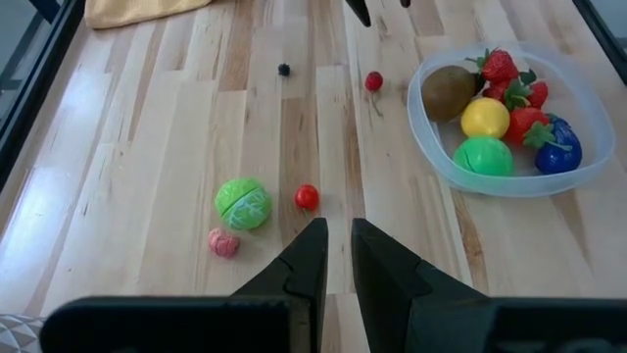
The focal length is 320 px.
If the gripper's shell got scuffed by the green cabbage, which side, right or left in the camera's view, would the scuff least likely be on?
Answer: right
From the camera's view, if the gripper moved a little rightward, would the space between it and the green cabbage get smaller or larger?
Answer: larger
